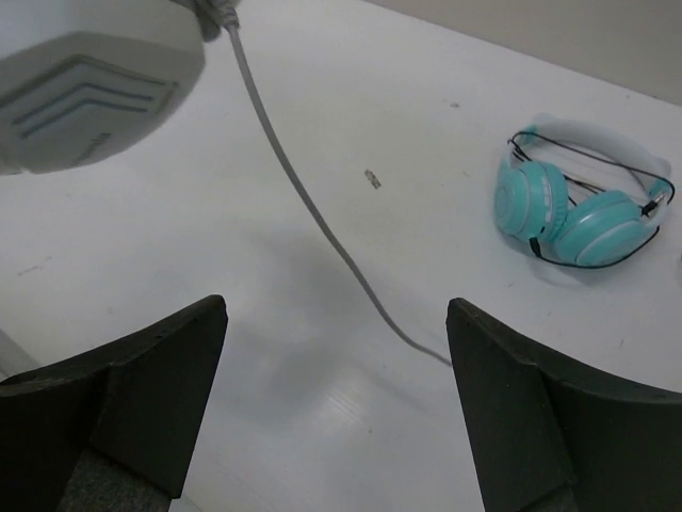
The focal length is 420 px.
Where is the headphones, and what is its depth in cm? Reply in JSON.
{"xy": [595, 234], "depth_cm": 39.3}
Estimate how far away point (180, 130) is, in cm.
58.0
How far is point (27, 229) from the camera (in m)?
0.517
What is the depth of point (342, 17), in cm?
67.7
